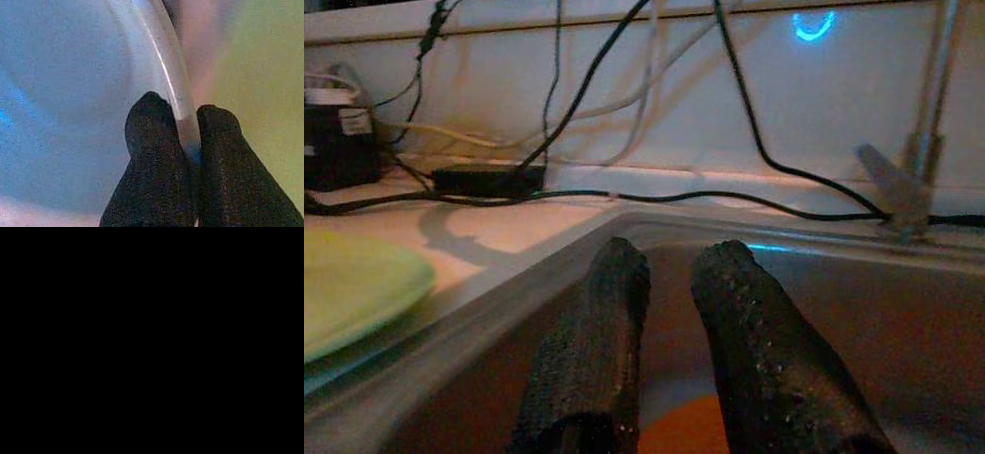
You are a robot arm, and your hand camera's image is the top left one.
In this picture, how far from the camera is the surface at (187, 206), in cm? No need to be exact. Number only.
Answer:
7
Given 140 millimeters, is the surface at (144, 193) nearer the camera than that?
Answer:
Yes
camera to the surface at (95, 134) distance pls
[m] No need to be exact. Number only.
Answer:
0.15
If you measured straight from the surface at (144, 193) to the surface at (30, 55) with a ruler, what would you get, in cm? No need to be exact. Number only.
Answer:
10
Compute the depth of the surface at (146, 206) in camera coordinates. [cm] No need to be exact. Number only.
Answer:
6
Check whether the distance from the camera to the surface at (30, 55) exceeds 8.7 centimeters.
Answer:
Yes
